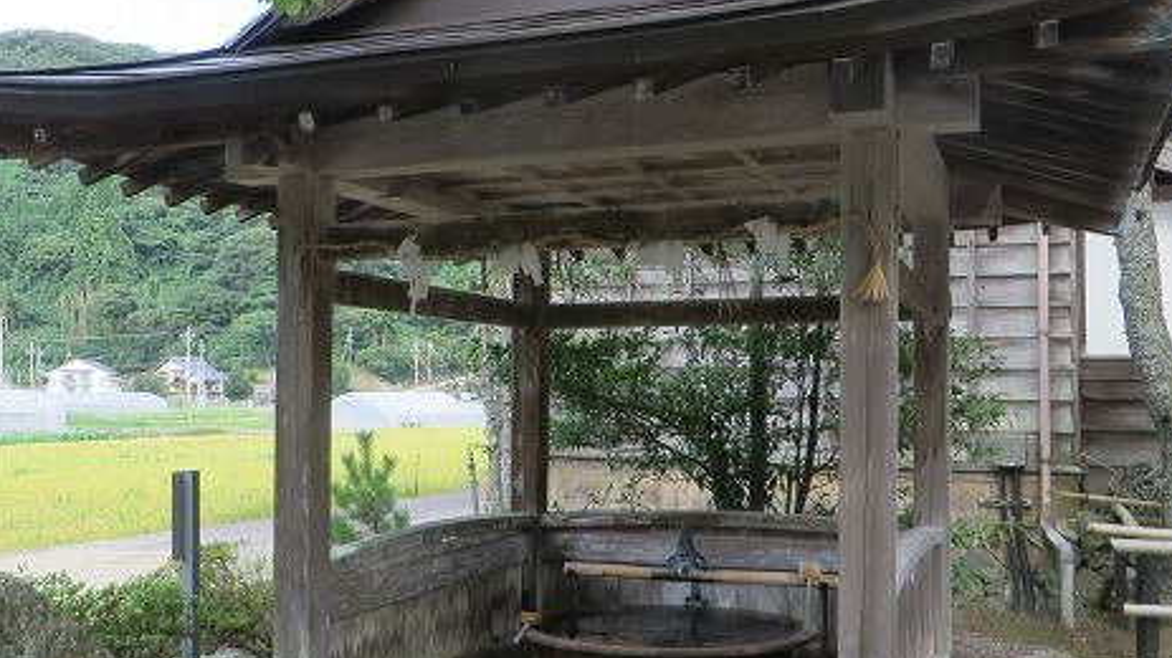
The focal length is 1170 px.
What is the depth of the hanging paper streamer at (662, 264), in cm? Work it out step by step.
Endpoints: (636, 261), (689, 261)
Physical size ≈ 27.2 cm
Size in the image = 689 - 636 = 53 px
Distance = focal length · physical size / size in the image = 1170 · 27.2 / 53 = 600.5 cm
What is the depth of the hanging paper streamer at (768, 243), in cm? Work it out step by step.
Endpoints: (763, 216), (782, 270)
Physical size ≈ 27.7 cm
Size in the image = √((782 - 763)² + (270 - 216)²) = 57 px
Distance = focal length · physical size / size in the image = 1170 · 27.7 / 57 = 568.6 cm
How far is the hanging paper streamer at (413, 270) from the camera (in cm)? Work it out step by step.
Endpoints: (401, 241), (419, 311)
Physical size ≈ 34.2 cm
Size in the image = √((419 - 401)² + (311 - 241)²) = 72 px
Distance = focal length · physical size / size in the image = 1170 · 34.2 / 72 = 555.8 cm
